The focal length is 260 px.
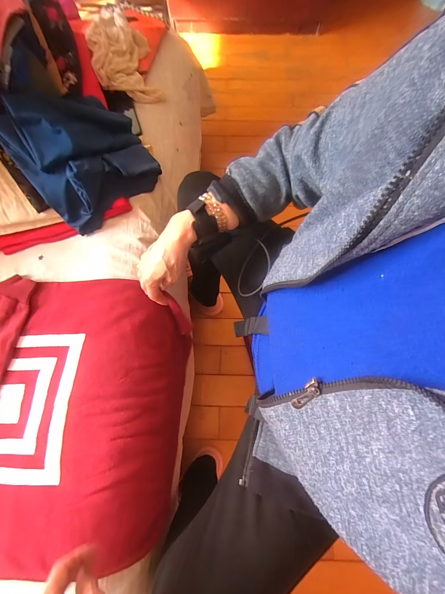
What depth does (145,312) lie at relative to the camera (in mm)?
492

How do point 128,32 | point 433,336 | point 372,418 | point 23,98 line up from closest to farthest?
1. point 433,336
2. point 372,418
3. point 23,98
4. point 128,32

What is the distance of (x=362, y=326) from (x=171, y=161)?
2.186ft

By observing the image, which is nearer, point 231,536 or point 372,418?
point 372,418

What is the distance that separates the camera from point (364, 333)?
192mm

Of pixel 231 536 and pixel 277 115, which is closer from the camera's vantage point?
pixel 231 536

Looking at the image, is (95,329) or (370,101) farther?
(95,329)

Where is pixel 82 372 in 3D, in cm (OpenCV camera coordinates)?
(-23.4, 12.6, 44.4)

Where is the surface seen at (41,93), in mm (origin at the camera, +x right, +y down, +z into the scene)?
(-335, -377, 487)

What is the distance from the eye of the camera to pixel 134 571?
1.301 feet

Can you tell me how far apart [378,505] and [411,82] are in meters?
0.271

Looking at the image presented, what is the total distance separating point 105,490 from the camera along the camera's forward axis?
1.311 ft

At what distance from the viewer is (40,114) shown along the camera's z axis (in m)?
0.474

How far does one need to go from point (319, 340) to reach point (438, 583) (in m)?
0.151

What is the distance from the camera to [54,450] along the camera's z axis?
413 millimetres

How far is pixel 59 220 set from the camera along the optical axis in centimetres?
52.4

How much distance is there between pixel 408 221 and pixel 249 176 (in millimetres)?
262

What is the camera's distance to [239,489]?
38.3cm

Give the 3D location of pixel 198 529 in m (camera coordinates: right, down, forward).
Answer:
(-0.033, 0.327, 0.378)

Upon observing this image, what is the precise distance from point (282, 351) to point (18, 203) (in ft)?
1.805

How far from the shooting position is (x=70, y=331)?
47.2cm

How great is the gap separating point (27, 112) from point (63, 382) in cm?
47.7

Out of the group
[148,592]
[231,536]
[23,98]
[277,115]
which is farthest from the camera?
[277,115]
